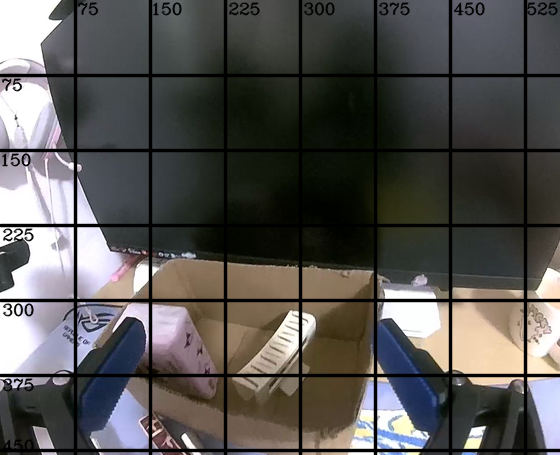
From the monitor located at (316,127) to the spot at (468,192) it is 14cm.
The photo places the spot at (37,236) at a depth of 33cm.
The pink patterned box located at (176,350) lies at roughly 19cm from the camera.
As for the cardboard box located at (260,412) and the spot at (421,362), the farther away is the cardboard box located at (260,412).
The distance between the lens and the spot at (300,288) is 27cm.
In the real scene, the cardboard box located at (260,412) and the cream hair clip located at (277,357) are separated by 6cm, point to point.
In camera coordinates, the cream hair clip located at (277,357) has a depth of 23cm.
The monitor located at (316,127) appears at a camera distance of 20cm.
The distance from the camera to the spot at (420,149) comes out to 19cm.
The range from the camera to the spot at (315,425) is 20cm.
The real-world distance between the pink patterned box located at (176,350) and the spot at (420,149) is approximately 25cm.
